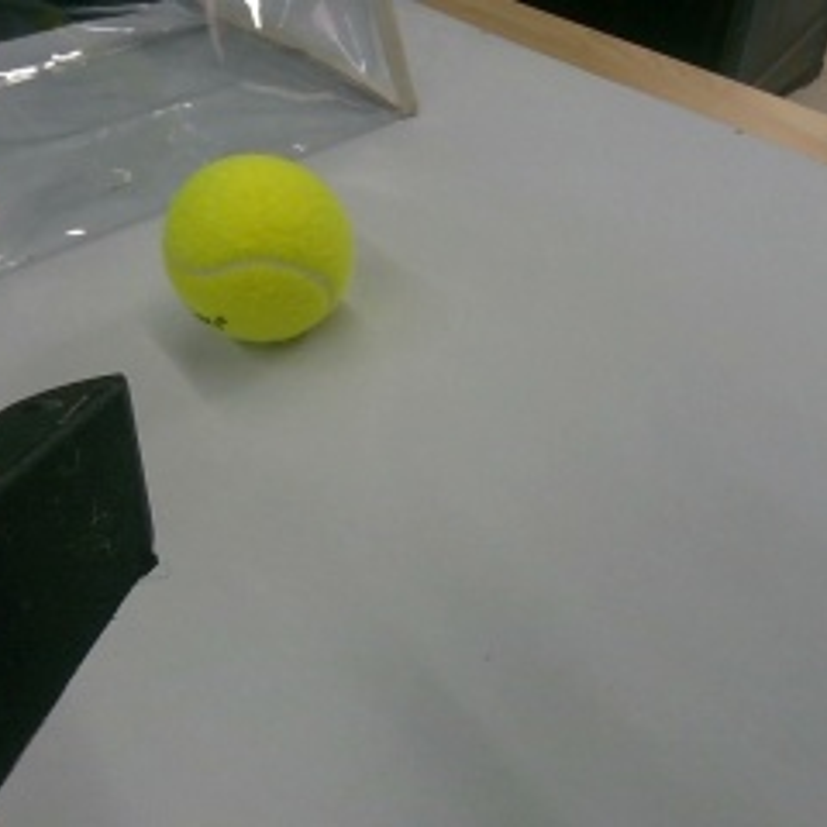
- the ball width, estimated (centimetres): 6.3
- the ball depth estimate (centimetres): 24.2
